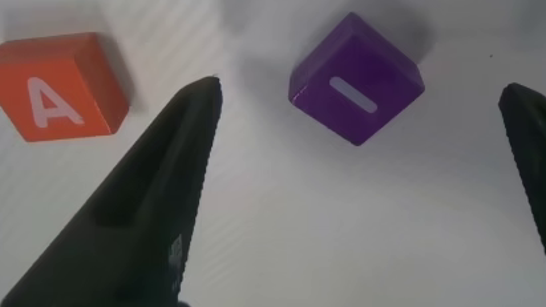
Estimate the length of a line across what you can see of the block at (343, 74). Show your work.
Physical span ≈ 3.1 cm
Edges: (316, 48), (390, 119)
Apparent span = √((390 − 316)² + (119 − 48)²) = 103 px
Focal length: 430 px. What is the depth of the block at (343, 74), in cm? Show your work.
Depth = focal length × physical span ÷ apparent span = 430 × 3.1 ÷ 103 = 12.9 cm
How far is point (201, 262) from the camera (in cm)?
19.9
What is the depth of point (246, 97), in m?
0.145
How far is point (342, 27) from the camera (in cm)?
12.6
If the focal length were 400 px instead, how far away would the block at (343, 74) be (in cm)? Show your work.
Depth = focal length × physical span ÷ apparent span = 400 × 3.1 ÷ 103 = 12.0 cm
